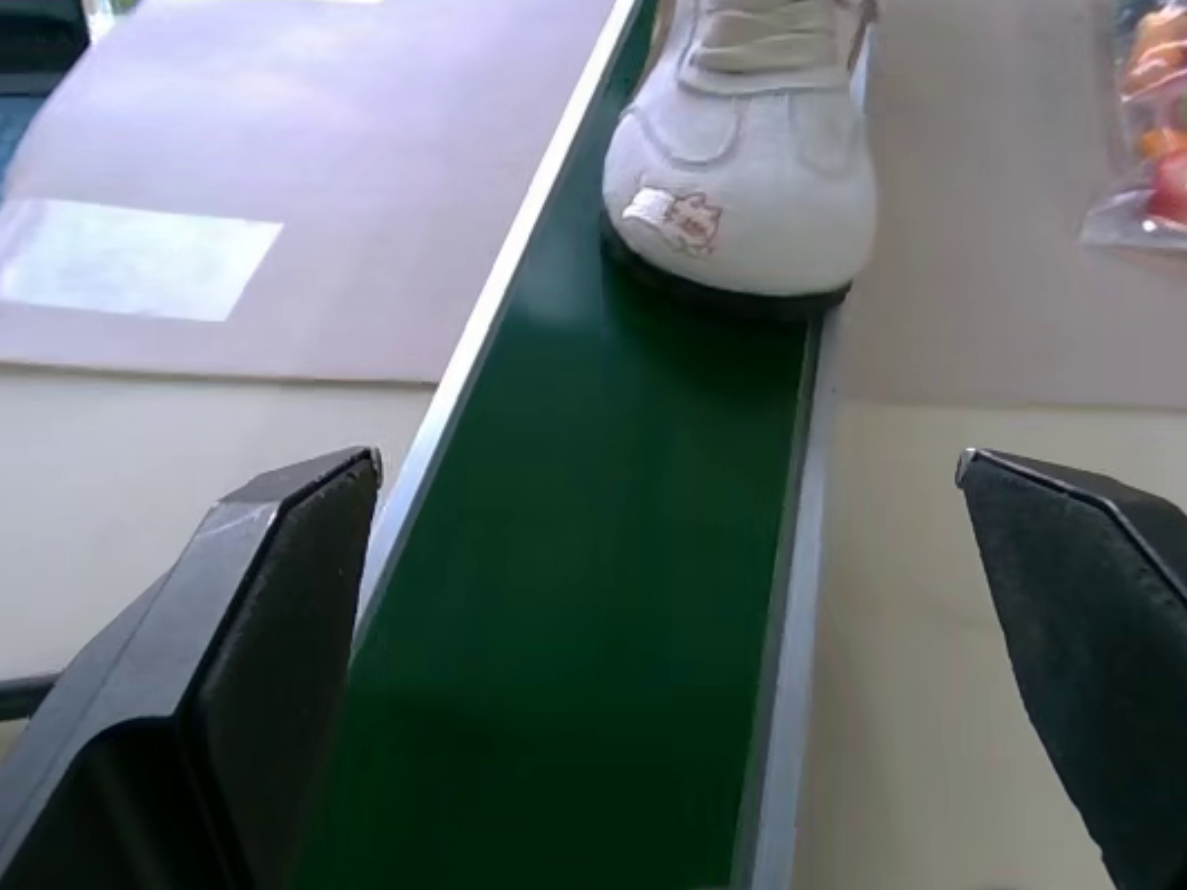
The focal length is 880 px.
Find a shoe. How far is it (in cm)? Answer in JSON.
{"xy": [741, 201], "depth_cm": 21.2}
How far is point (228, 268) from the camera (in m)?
0.342
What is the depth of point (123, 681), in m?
0.062
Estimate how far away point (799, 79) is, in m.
0.215
